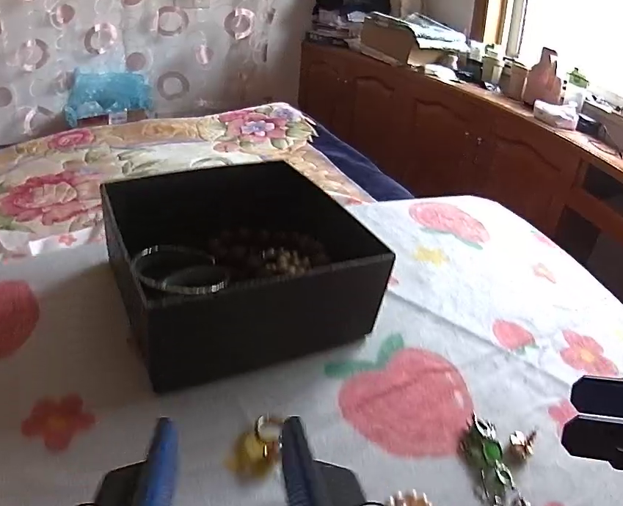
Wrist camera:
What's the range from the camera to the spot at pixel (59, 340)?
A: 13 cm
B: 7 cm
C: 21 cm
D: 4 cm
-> C
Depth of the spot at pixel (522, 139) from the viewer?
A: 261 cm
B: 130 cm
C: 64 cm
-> B
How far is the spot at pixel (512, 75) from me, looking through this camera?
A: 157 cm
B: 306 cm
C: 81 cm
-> A
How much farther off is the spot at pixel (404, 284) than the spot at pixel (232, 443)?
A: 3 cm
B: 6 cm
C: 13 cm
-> C
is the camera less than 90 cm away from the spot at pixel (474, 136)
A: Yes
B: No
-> B
